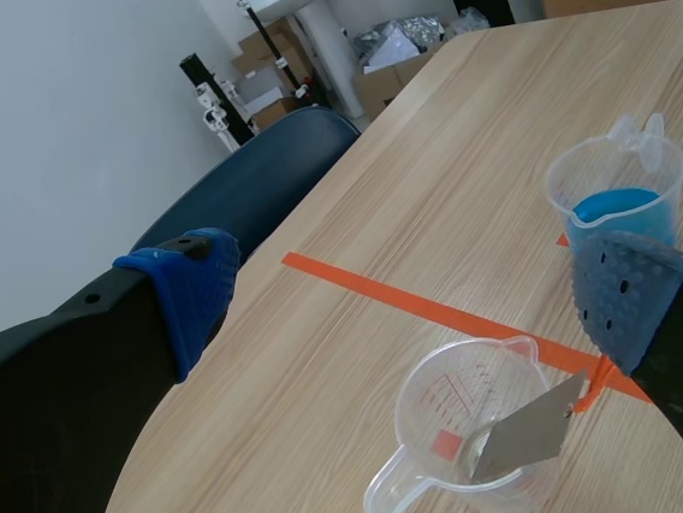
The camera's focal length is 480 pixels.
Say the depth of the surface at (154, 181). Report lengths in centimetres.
151.1
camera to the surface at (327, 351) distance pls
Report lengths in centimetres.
46.9
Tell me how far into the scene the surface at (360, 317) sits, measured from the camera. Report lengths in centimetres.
47.9
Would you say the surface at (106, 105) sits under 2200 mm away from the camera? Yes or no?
Yes
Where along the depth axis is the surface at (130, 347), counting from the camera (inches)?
3.4
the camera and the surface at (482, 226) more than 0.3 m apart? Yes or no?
Yes
